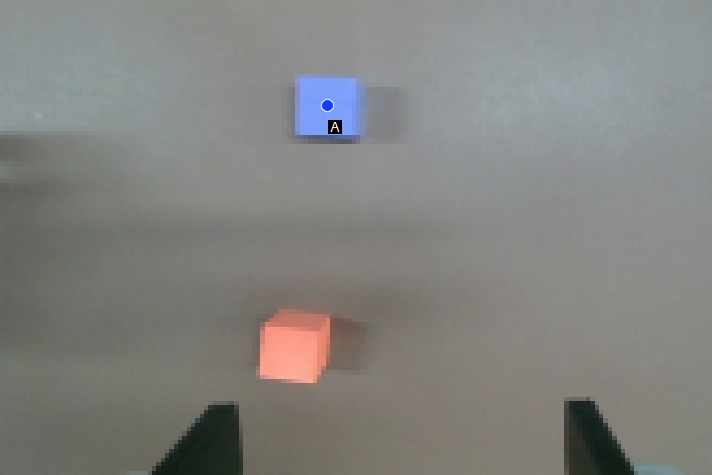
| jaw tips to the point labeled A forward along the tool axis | 42 centimeters |
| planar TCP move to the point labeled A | left 10 centimeters / up 12 centimeters |
